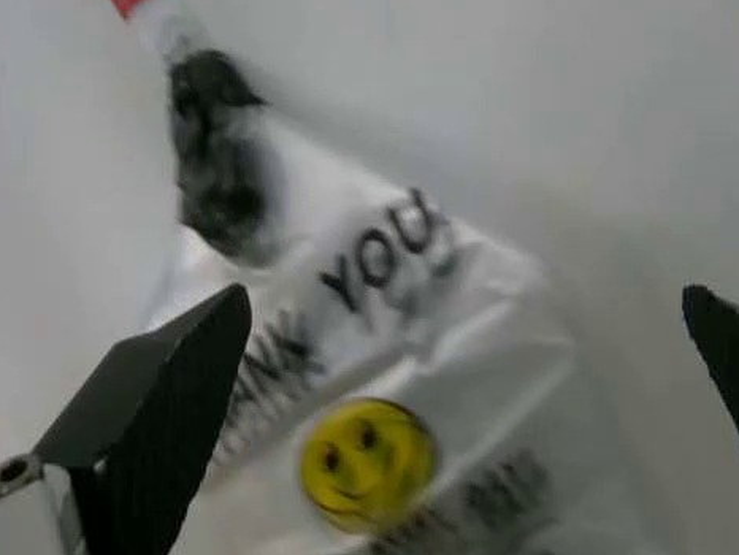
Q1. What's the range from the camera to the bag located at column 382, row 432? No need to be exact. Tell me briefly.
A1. Roughly 35 cm.

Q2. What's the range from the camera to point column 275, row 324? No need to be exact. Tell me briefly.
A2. Roughly 36 cm.

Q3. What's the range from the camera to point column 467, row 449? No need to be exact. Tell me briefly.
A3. Roughly 33 cm.

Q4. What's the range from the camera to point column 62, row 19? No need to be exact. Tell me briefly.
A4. Roughly 40 cm.

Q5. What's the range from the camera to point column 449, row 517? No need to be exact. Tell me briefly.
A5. Roughly 35 cm.

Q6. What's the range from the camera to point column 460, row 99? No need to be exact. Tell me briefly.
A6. Roughly 34 cm.

